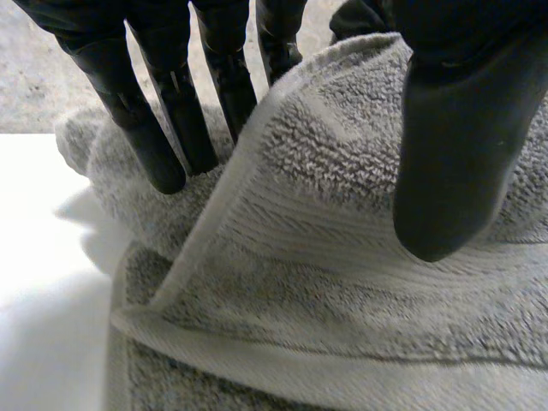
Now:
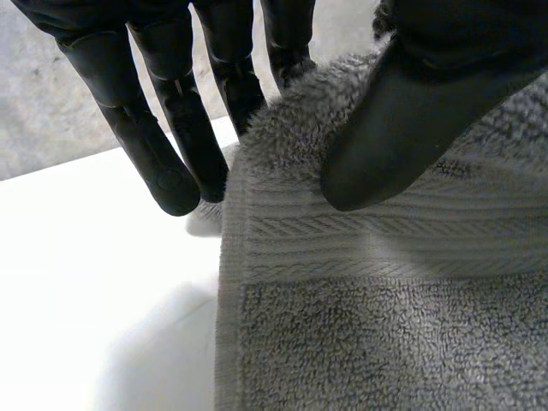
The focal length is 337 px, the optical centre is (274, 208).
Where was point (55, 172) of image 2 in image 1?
out of view
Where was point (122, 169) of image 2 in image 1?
[10, 154]
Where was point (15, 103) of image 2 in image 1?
out of view
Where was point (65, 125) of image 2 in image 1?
out of view
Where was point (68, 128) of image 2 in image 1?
out of view
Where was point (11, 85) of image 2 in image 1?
out of view
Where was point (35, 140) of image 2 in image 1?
out of view
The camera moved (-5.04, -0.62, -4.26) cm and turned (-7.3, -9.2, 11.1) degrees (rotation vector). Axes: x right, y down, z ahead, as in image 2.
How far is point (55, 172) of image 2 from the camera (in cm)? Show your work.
Match in image 1: out of view, so can't triangulate
Depth by eye ≈ 54.8 cm
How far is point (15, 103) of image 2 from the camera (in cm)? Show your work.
Match in image 1: out of view, so can't triangulate
Depth by eye ≈ 53.2 cm
